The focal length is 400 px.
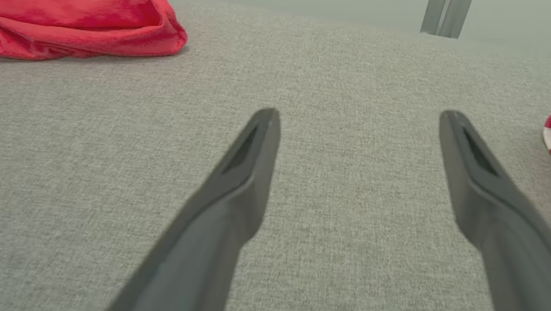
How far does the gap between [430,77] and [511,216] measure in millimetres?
295

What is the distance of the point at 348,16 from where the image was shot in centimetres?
72.9

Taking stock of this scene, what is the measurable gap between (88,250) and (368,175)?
152 millimetres

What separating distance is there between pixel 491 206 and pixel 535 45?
802mm

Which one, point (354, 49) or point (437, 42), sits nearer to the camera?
point (354, 49)

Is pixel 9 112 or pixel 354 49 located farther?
pixel 354 49

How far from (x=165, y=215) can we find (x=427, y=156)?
16.3cm

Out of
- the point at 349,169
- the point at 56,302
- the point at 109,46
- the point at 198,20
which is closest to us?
the point at 56,302

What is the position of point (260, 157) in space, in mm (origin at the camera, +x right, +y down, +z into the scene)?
(-3, 0, 92)

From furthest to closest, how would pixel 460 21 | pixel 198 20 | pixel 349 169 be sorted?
pixel 460 21 → pixel 198 20 → pixel 349 169

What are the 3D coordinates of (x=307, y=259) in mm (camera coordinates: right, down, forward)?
(17, 51, 208)

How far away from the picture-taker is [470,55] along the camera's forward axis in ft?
1.260

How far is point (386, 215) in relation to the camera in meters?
0.225

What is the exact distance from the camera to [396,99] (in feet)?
1.001

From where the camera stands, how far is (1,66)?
324 millimetres

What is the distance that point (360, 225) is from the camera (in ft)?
0.723

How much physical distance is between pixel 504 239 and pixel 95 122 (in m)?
0.260

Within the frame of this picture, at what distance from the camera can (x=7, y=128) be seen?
271mm

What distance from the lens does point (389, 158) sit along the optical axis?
0.254 m

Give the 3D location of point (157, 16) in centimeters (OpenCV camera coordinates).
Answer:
(-9.2, -11.0, 32.1)

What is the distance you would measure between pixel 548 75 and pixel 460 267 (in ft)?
0.917

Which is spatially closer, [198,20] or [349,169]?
[349,169]

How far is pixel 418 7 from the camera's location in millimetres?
692
